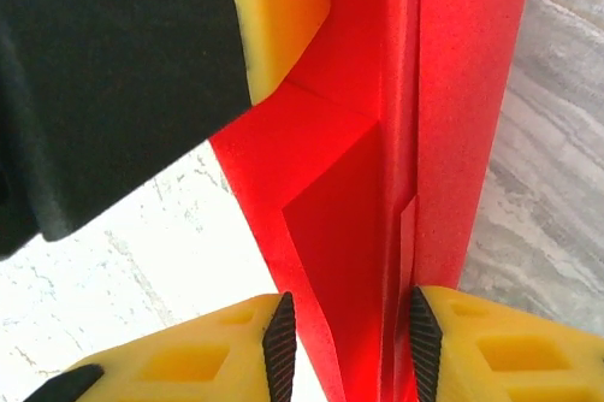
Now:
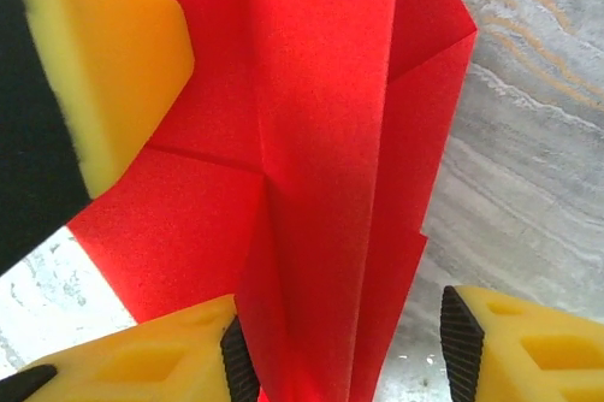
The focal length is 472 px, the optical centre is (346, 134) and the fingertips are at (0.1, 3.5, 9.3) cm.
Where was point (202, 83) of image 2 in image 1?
[334, 26]
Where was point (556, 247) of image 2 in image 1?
out of view
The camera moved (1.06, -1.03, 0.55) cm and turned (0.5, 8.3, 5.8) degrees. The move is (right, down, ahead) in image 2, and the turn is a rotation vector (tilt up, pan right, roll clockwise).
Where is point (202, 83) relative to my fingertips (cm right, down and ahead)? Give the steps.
In image 1: (334, 26)
Lens distortion: small
With the camera's turn undone = (334, 26) rotated by (-0.5, -8.3, -5.8) degrees = (254, 34)
Shift in x = 254 - 202 = 52 px
Pixels from centre = 254 - 346 = -92 px
Depth = (focal length × move right - pixels from centre × move ahead) / shift = (472 × 1.06 - (-92) × 0.55) / 52 = (500.32 - (-50.6)) / 52 = 550.92 / 52 = 10.6 cm
Right of the camera = (x - centre x) × depth / focal length = (202 - 346) × 10.6 / 472 = -3.2 cm
Down from the camera = (y - centre y) × depth / focal length = (83 - 134) × 10.6 / 472 = -1.1 cm
From the fingertips = (right, down, depth) - fingertips = (-3.2, -1.1, 10.6) - (0.1, 3.5, 9.3) = (-3.3, -4.6, 1.3) cm
Between the fingers? no
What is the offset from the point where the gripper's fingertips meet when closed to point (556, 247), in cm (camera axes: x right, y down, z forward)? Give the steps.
In image 1: out of view, so can't triangulate
Depth by eye ≈ 10.1 cm
Right of the camera = (x - centre x) × depth / focal length = (556 - 346) × 10.1 / 472 = 4.5 cm
Down from the camera = (y - centre y) × depth / focal length = (247 - 134) × 10.1 / 472 = 2.4 cm
From the fingertips = (right, down, depth) - fingertips = (4.5, 2.4, 10.1) - (0.1, 3.5, 9.3) = (4.4, -1.1, 0.8) cm
Between the fingers? maybe
